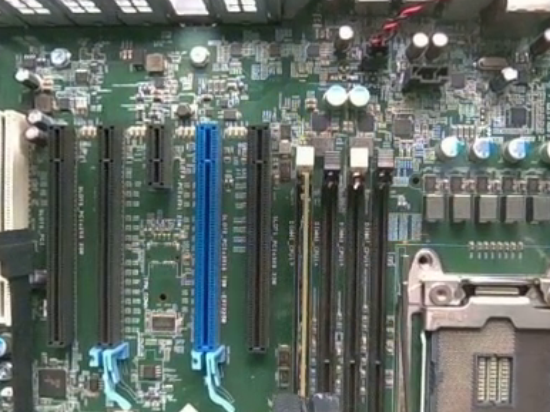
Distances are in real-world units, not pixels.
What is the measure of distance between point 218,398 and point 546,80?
0.600ft

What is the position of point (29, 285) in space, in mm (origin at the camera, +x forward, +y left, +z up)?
(223, 99, -32)

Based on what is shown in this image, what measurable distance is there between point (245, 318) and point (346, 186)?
0.07m

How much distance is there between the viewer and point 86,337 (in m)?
0.23

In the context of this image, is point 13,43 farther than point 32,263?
Yes

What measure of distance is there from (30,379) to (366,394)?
140 mm

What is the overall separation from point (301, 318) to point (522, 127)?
0.389 feet

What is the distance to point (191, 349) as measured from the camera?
9.14 inches

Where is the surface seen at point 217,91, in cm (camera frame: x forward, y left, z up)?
(23.5, 2.4, 4.7)

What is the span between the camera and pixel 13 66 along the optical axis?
9.44 inches

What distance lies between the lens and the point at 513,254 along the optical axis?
227 millimetres

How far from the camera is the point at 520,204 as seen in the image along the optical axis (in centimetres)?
22.3

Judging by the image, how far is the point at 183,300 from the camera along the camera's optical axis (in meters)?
0.23

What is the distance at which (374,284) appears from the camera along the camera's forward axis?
228 mm

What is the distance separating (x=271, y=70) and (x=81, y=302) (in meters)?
0.13

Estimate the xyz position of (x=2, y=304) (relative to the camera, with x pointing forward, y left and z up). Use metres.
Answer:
(0.223, 0.110, -0.040)

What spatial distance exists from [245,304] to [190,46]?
0.11 meters

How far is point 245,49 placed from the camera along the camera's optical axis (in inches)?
9.28

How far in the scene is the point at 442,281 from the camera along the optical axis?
0.732 ft
